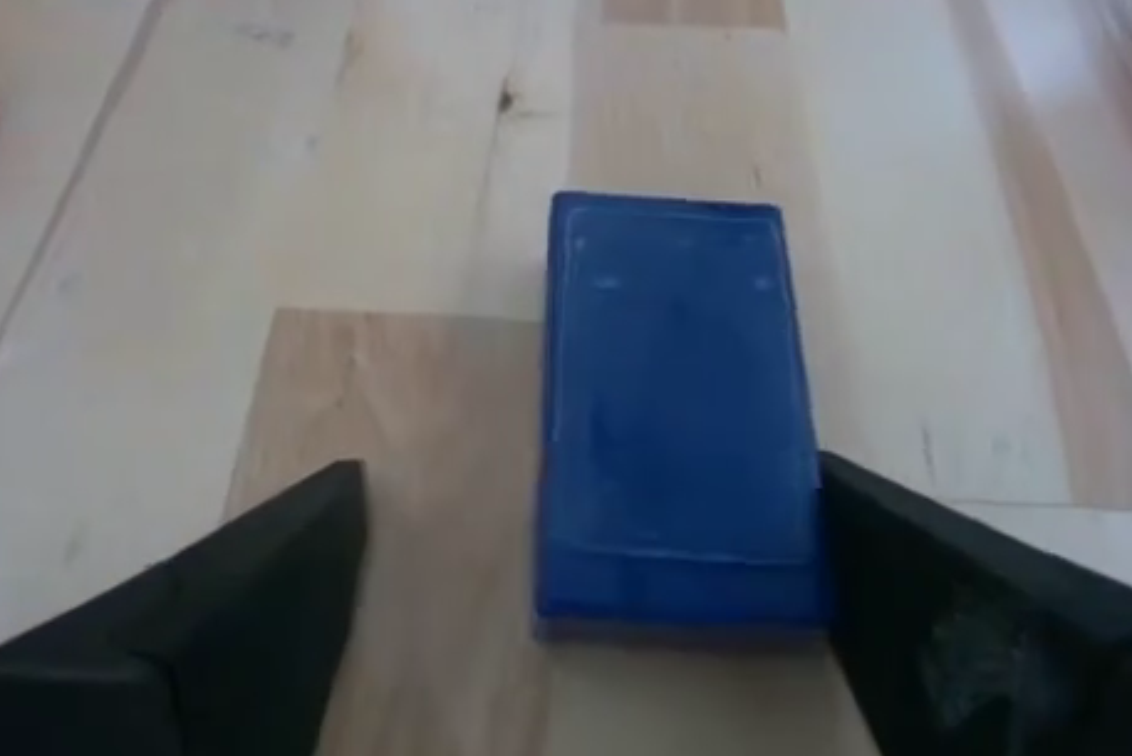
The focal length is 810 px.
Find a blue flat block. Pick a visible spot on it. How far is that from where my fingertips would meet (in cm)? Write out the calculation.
Where the fingertips would meet: pixel (587, 488), depth ≈ 11.0 cm
Blue flat block: pixel (677, 400), depth ≈ 9.3 cm
Forward = object depth − fingertip depth = 9.3 − 11.0 = -1.7 cm
Right of the fingertips ≈ 0.9 cm
Down from the fingertips ≈ -1.3 cm
Straight-line distance = √(forward² + right² + down²) = √((-1.7)² + 0.9² + (-1.3)²) = 2.3 cm
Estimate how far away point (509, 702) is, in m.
0.09
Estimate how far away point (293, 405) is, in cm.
11.2
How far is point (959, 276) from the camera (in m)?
0.12
